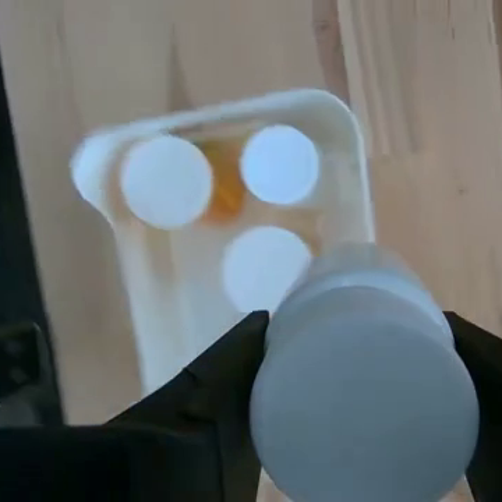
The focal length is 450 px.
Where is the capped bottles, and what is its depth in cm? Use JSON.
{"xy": [165, 181], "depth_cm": 21.9}
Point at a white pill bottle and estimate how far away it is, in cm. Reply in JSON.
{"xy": [360, 366], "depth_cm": 6.9}
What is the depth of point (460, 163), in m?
0.268
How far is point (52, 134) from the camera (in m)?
0.300
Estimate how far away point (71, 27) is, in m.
0.293
